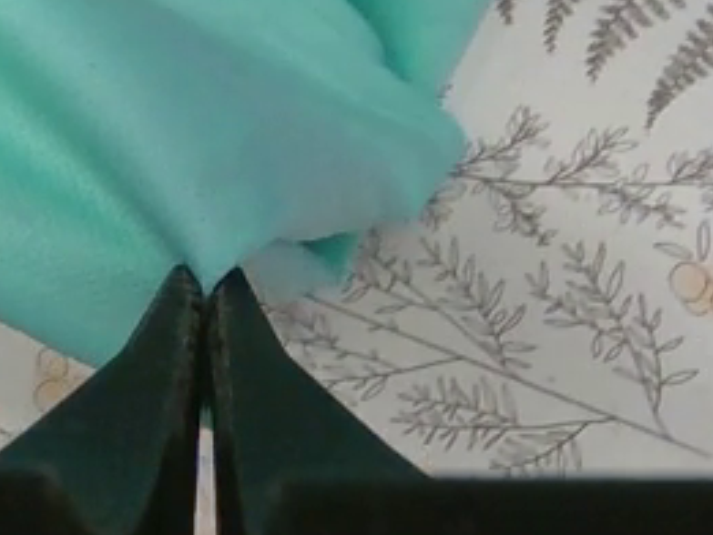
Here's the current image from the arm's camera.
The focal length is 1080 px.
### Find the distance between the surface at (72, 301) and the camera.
6.4 inches from the camera.

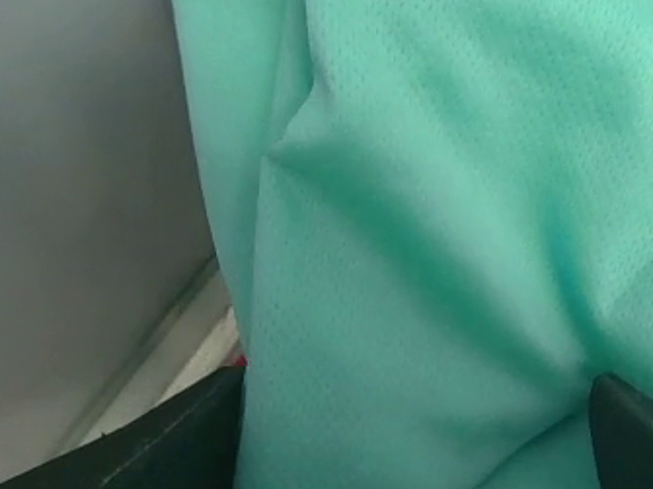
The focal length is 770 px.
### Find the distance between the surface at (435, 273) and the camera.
4.9 inches from the camera.

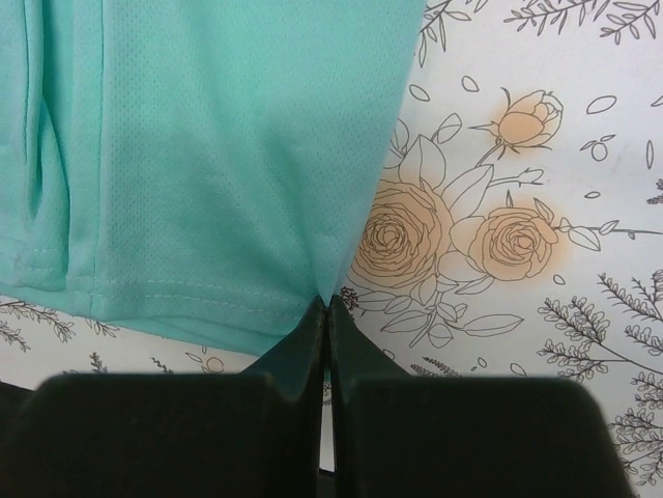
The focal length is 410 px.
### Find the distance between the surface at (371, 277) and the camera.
5.8 inches from the camera.

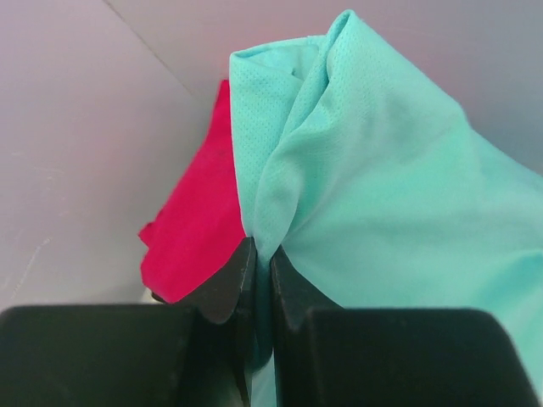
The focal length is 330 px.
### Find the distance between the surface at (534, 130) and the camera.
8.4 inches from the camera.

